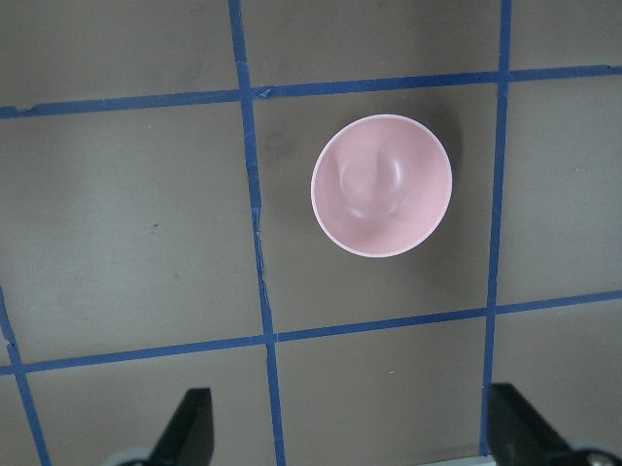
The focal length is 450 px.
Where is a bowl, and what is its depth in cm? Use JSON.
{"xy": [381, 184], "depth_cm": 42.3}
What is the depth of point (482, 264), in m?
0.463
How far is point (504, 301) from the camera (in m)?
0.479
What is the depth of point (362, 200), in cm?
42.5
